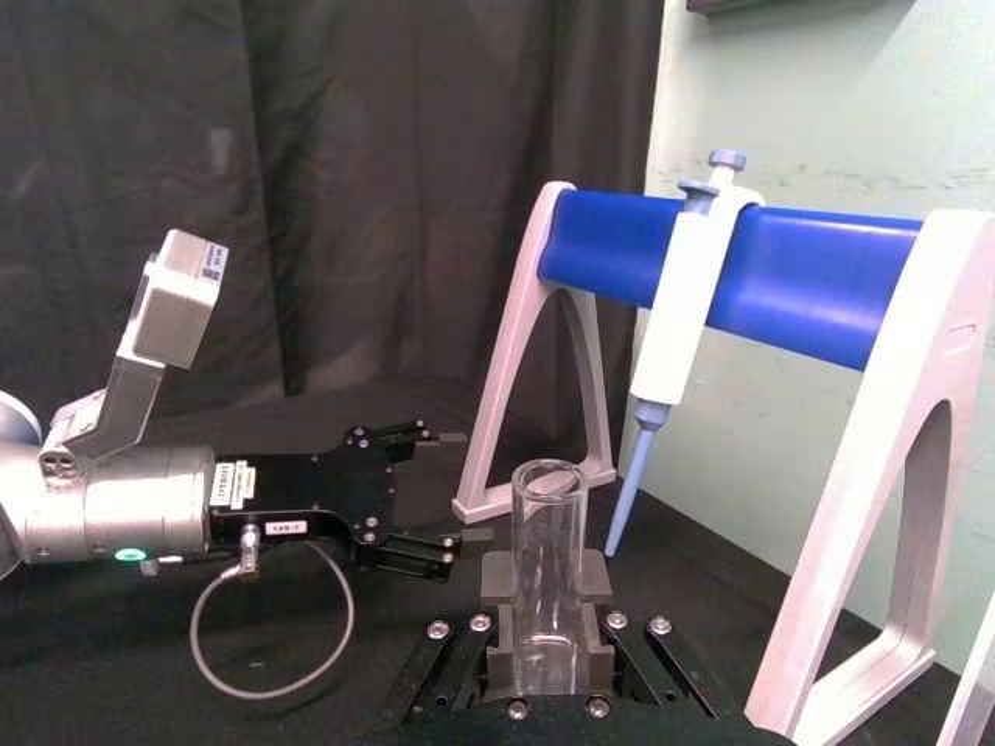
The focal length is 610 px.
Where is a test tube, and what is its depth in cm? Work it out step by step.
Position in the image: (548, 485)
Edges: (515, 577), (579, 577)
Size in pixels = 579 - 515 = 64 px
Real size ≈ 1.5 cm
Distance from the camera = focal length × real size / size in pixels = 610 × 1.5 / 64 = 14.3 cm
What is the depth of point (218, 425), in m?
0.697
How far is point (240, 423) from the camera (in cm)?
70.2
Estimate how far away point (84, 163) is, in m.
0.578
